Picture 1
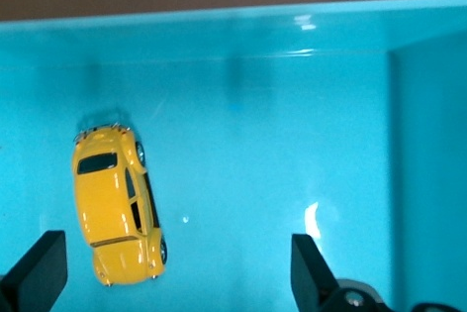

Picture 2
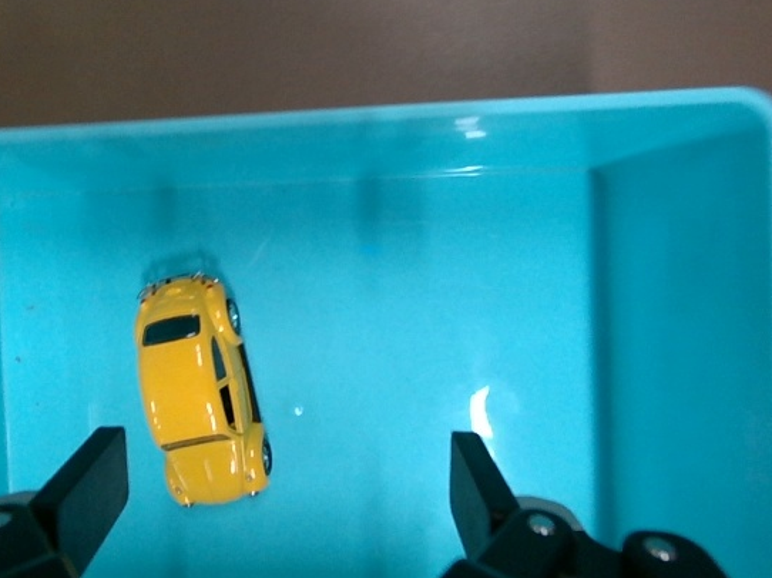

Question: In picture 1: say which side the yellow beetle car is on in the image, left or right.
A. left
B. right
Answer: A. left

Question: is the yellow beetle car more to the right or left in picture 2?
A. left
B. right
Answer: A. left

